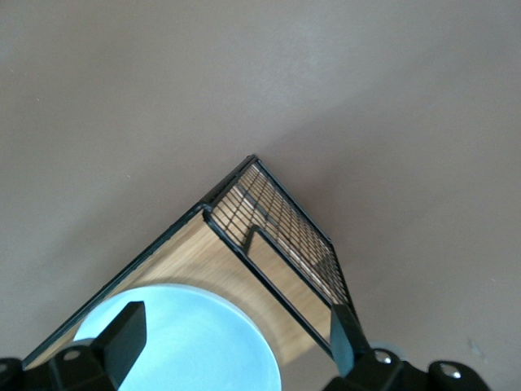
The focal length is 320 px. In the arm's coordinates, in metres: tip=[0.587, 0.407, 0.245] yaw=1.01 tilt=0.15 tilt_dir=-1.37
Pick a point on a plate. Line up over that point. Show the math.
Plate: at (205, 345)
Where the gripper would land: (260, 246)
Offset right in the picture ≈ -0.048 m
Offset up in the picture ≈ -0.089 m
Picture right, in the arm's axes = (cos(yaw), sin(yaw)) = (cos(1.01), sin(1.01)) = (0.532, 0.847)
Picture up, in the arm's axes = (-sin(yaw), cos(yaw)) = (-0.847, 0.532)
Move = offset right * picture right + offset up * picture up = -0.048 * (0.532, 0.847) + (-0.089) * (-0.847, 0.532) = (0.050, -0.088) m
New position = tip + move = (0.587, 0.407) + (0.050, -0.088) = (0.637, 0.319) m
Length of the move = sqrt(0.050^2 + (-0.088)^2) = 0.101 m
Lined up before the move (within 0.02 m)? 0.101 >= 0.02, so no
